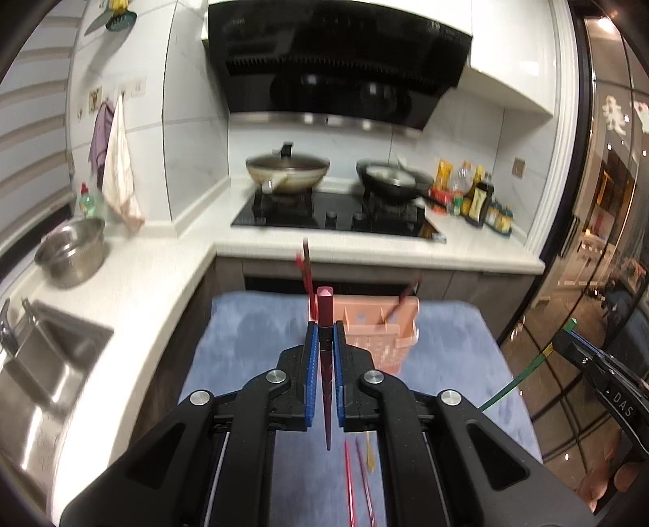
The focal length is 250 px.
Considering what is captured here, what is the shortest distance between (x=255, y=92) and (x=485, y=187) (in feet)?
3.552

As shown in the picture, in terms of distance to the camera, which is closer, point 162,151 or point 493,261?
point 162,151

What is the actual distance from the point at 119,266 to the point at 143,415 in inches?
17.12

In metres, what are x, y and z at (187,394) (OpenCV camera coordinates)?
(-0.250, 0.238, 0.357)

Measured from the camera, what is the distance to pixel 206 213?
85.4 centimetres

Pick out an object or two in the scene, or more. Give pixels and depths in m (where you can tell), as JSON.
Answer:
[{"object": "pink slotted plastic utensil basket", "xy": [381, 329], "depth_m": 0.359}, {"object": "blue fuzzy mat", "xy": [252, 324], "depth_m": 0.519}, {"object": "dark red tapered chopstick", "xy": [325, 324]}]

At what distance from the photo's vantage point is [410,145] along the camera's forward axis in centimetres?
109.6

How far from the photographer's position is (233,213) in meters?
0.865

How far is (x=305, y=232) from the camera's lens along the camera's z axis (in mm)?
788

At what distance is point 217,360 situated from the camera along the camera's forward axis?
0.431 metres

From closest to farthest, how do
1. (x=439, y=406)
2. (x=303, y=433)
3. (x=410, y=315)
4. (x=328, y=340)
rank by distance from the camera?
(x=439, y=406)
(x=328, y=340)
(x=303, y=433)
(x=410, y=315)

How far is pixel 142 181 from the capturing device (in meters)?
0.571

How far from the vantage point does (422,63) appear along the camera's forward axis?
0.600m

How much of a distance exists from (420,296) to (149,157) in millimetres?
1006

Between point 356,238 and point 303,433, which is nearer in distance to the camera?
point 303,433

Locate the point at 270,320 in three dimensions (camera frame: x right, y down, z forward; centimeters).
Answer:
(-12.2, 12.8, 53.8)

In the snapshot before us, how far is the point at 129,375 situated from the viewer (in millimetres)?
295

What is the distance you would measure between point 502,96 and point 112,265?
1.677 meters
